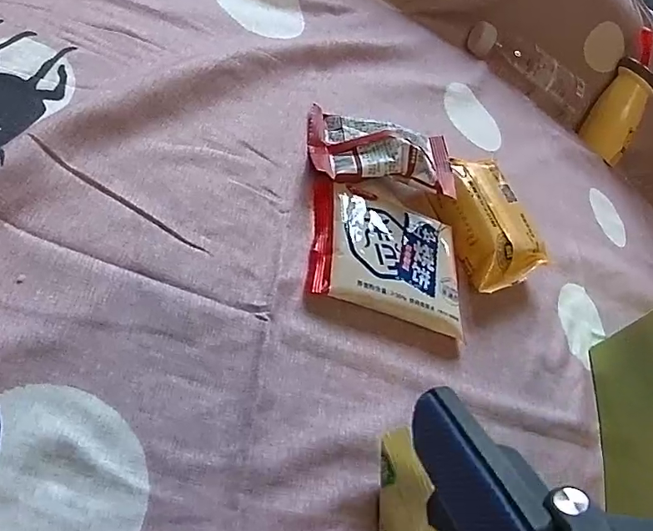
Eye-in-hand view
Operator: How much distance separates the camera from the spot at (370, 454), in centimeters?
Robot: 21.0 centimetres
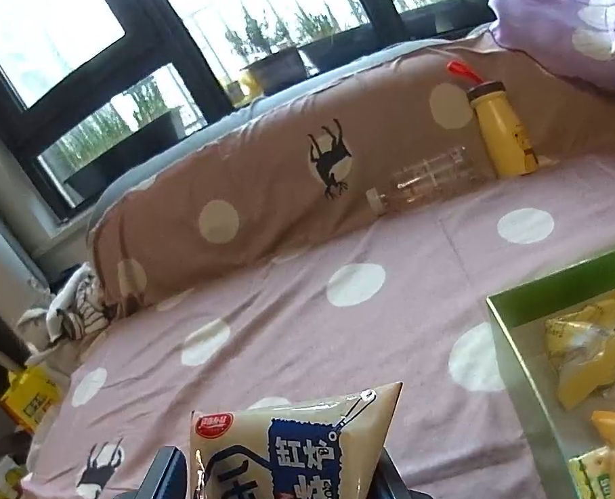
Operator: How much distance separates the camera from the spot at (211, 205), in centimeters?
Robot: 67.1 centimetres
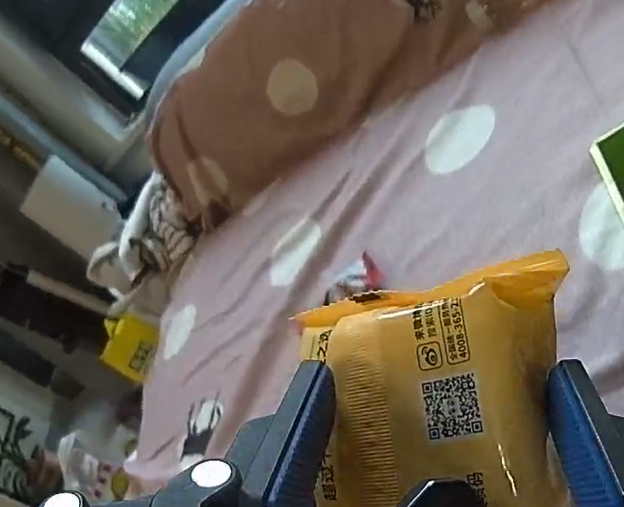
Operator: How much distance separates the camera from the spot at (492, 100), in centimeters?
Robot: 41.9 centimetres
